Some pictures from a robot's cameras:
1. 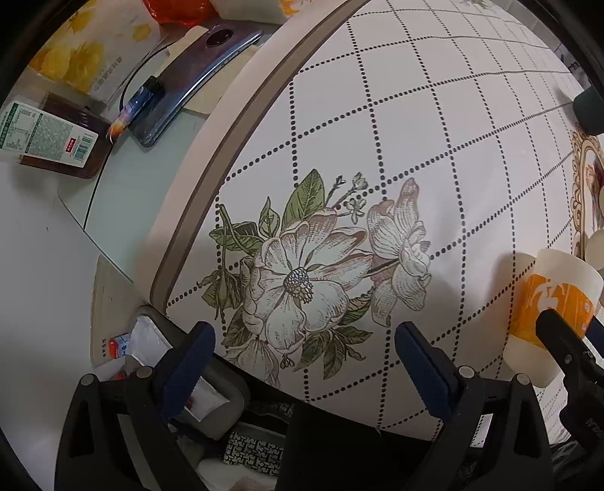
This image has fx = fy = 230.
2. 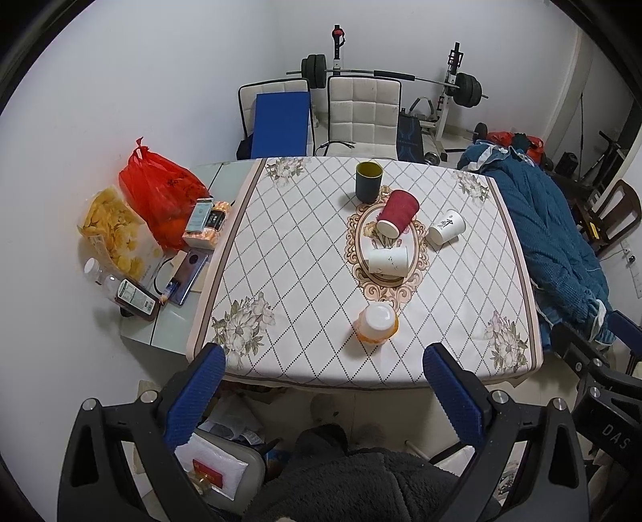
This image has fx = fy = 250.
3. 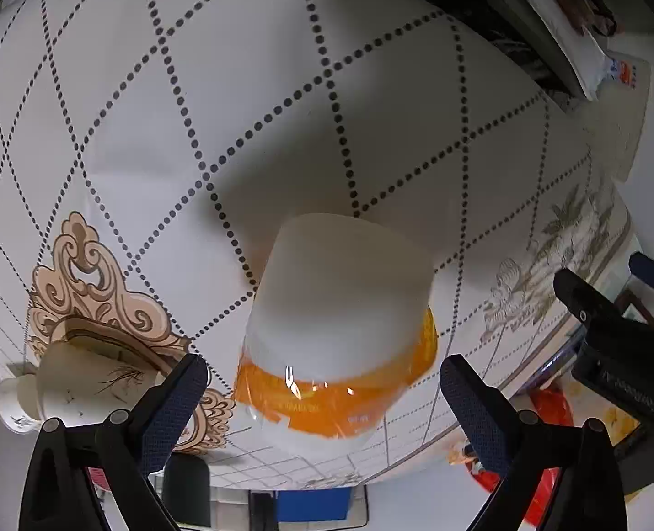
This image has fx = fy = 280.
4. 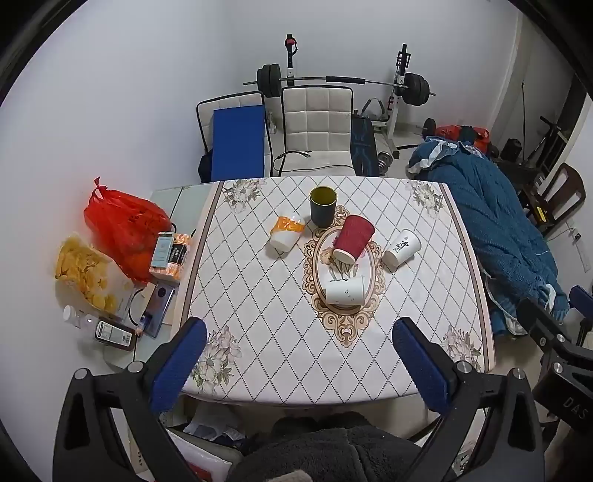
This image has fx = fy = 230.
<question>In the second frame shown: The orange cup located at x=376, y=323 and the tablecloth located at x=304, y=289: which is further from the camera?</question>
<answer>The tablecloth.</answer>
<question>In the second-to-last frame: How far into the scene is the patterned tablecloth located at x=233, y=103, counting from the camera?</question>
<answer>97 millimetres.</answer>
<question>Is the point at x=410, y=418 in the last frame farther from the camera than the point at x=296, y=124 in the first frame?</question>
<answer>Yes.</answer>
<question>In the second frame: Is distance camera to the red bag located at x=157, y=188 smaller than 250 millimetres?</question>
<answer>No.</answer>
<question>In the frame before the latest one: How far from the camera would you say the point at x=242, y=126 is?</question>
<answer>103 millimetres.</answer>
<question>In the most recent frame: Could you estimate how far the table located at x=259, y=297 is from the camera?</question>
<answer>553 millimetres.</answer>
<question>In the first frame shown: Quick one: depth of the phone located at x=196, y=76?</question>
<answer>145 millimetres.</answer>
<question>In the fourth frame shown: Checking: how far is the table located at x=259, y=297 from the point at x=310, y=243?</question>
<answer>200 millimetres.</answer>
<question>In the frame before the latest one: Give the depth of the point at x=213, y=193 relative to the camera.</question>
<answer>118 millimetres.</answer>
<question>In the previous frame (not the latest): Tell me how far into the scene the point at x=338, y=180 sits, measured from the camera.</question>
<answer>123 millimetres.</answer>
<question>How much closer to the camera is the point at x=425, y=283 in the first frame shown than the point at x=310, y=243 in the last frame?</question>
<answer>487 millimetres.</answer>
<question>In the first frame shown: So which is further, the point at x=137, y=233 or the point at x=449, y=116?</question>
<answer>The point at x=137, y=233.</answer>
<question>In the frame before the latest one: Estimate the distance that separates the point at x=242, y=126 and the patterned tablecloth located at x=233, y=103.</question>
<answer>11 millimetres.</answer>
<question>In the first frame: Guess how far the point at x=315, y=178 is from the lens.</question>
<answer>143 millimetres.</answer>
